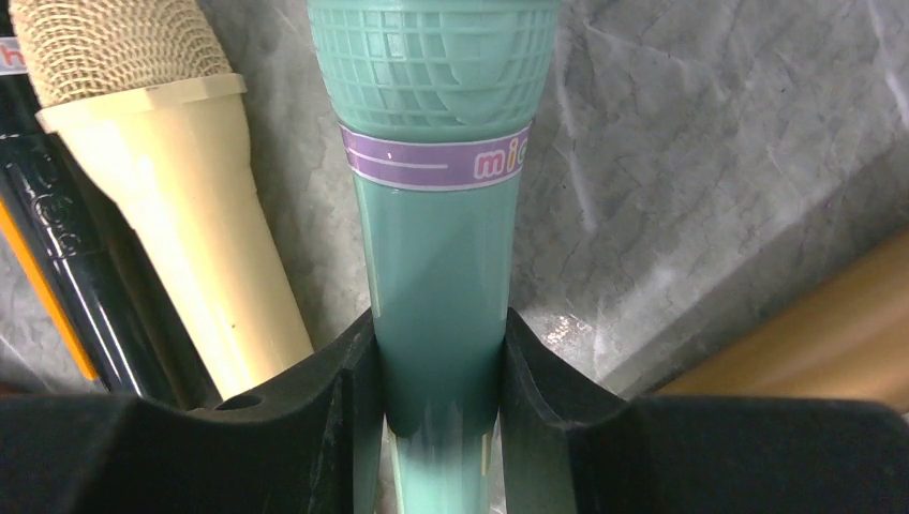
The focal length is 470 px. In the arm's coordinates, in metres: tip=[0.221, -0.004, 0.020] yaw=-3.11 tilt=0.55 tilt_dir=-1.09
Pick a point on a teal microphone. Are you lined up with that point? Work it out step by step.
Teal microphone: pixel (434, 161)
Where the gripper would land: (445, 313)
Error right in the image ≈ 0.015 m (measured parallel to the ground, though from here the point appears left of the landing spot)
Error up in the image ≈ 0.058 m
Image right, in the arm's axes = (cos(yaw), sin(yaw)) = (cos(-3.11), sin(-3.11)) = (-1.000, -0.032)
Image up, in the arm's axes = (-sin(yaw), cos(yaw)) = (0.032, -1.000)
Move = error right * image right + error up * image up = 0.015 * (-1.000, -0.032) + 0.058 * (0.032, -1.000) = (-0.013, -0.058) m
New position = tip + move = (0.221, -0.004) + (-0.013, -0.058) = (0.208, -0.062) m
Distance to move = sqrt((-0.013)^2 + (-0.058)^2) = 0.059 m
Lined up (within 0.02 m)? 0.059 >= 0.02, so no
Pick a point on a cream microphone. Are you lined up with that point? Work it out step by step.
Cream microphone: pixel (161, 182)
Where the gripper would land: (445, 313)
Error right in the image ≈ -0.067 m
Error up in the image ≈ 0.046 m
Image right, in the arm's axes = (cos(yaw), sin(yaw)) = (cos(-3.11), sin(-3.11)) = (-1.000, -0.032)
Image up, in the arm's axes = (-sin(yaw), cos(yaw)) = (0.032, -1.000)
Move = error right * image right + error up * image up = -0.067 * (-1.000, -0.032) + 0.046 * (0.032, -1.000) = (0.068, -0.044) m
New position = tip + move = (0.221, -0.004) + (0.068, -0.044) = (0.289, -0.048) m
Distance to move = sqrt(0.068^2 + (-0.044)^2) = 0.081 m
Lined up (within 0.02 m)? 0.081 >= 0.02, so no
